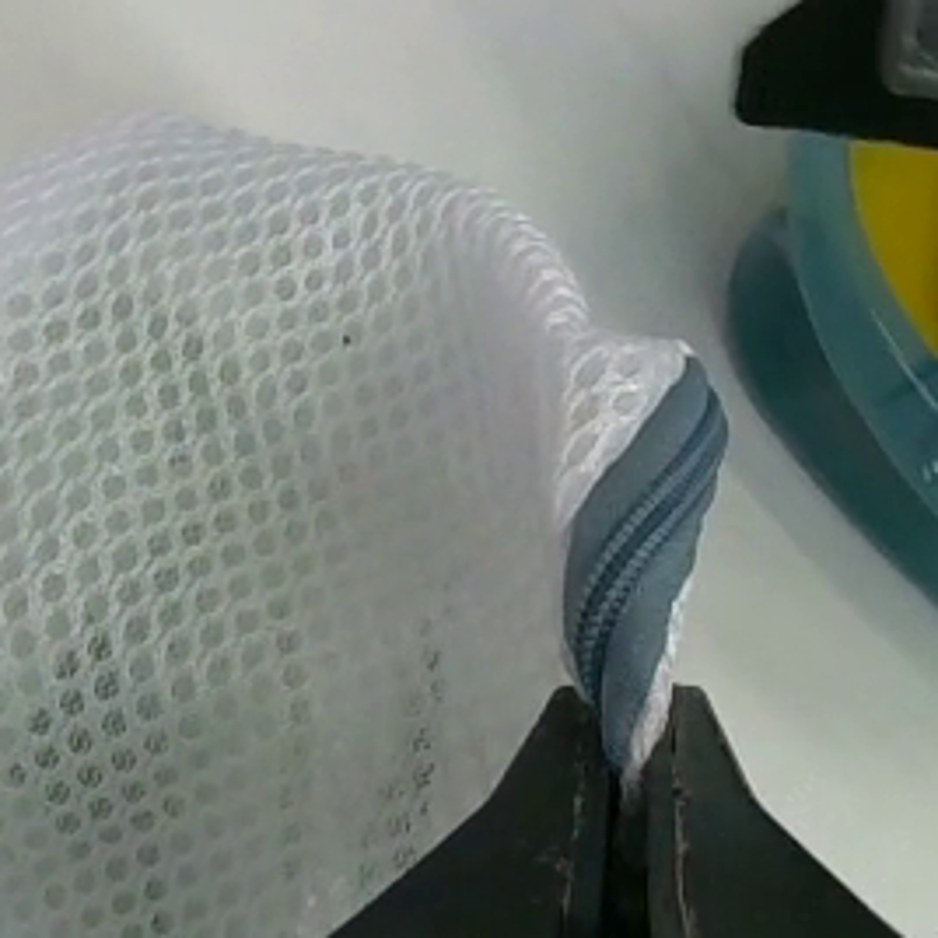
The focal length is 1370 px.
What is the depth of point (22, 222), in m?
0.170
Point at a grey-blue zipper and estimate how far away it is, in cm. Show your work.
Position in the image: (638, 526)
Edge pixels: (571, 538), (688, 576)
Span in the image = √((688 − 571)² + (576 − 538)²) = 123 px
Physical span ≈ 1.2 cm
Distance = focal length × physical span ÷ span in the image = 1370 × 1.2 ÷ 123 = 13.4 cm
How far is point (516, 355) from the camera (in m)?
0.161
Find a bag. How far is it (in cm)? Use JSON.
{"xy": [162, 554], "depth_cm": 17.1}
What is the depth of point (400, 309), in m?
0.172
